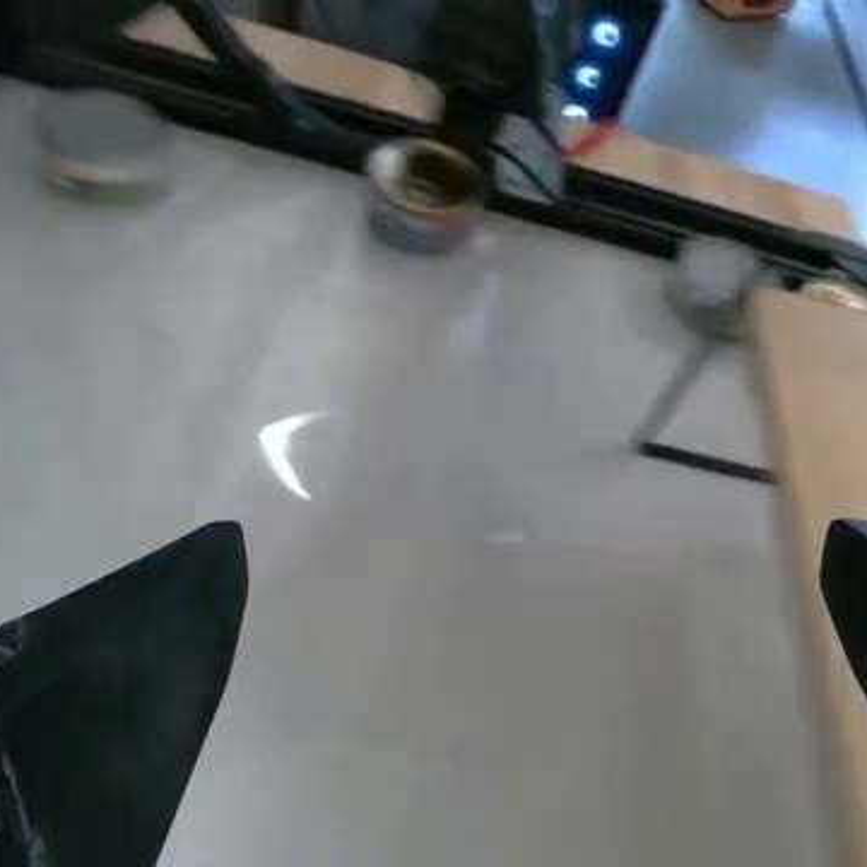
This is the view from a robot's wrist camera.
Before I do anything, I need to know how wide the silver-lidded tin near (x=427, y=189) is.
88 mm
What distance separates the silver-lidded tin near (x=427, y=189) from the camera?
588 mm
